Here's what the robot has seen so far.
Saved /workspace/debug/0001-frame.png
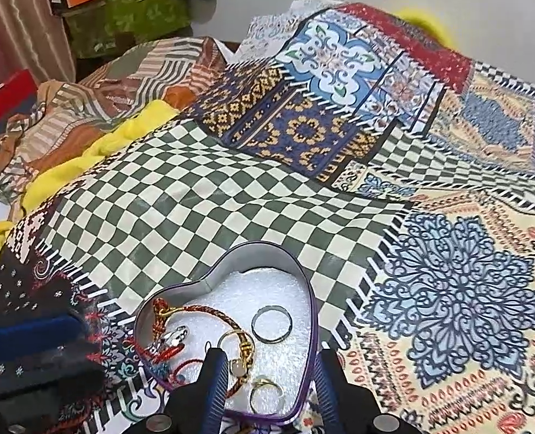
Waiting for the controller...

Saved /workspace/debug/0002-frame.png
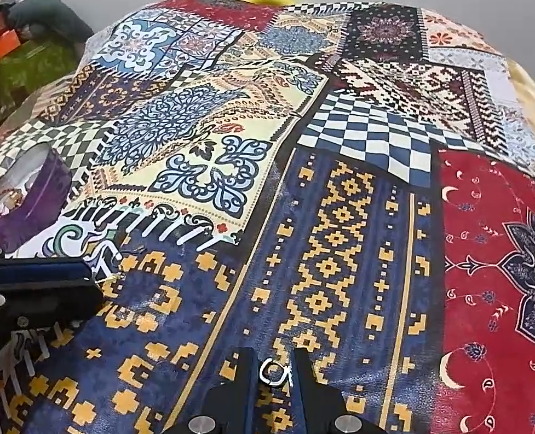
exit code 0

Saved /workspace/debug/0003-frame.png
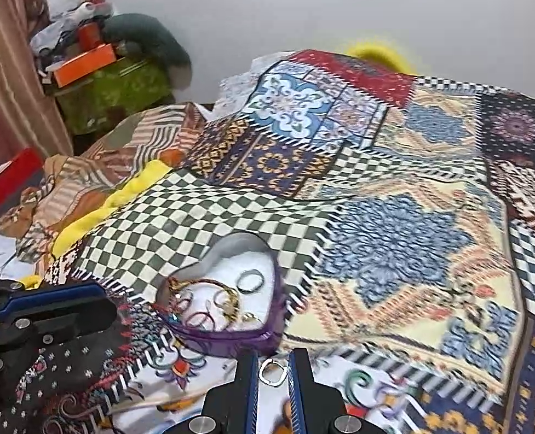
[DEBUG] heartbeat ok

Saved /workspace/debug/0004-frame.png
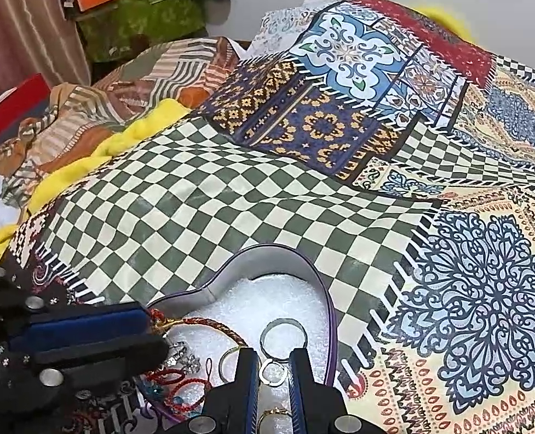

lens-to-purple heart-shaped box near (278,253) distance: 0.168 meters.
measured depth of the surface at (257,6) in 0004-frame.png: 1.291 meters.
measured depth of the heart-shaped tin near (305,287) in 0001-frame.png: 0.175 meters.
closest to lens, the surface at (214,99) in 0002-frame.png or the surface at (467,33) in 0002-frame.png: The surface at (214,99) in 0002-frame.png.
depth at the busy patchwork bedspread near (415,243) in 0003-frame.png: 0.267 meters.
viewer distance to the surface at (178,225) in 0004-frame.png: 0.225 meters.
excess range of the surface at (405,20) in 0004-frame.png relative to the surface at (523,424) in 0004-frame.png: 0.341 meters.
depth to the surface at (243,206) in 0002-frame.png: 0.170 meters.
